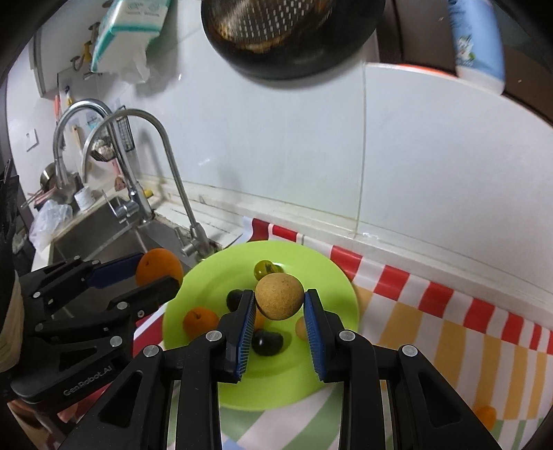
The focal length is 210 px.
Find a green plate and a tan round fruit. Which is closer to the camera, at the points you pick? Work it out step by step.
Green plate: pixel (279, 380), depth ≈ 16.2 cm
Tan round fruit: pixel (279, 293), depth ≈ 10.9 cm
Comparison: 10.9 < 16.2
Closer to the camera: tan round fruit
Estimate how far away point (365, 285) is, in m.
0.250
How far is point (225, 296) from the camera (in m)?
0.254
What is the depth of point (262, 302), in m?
0.112
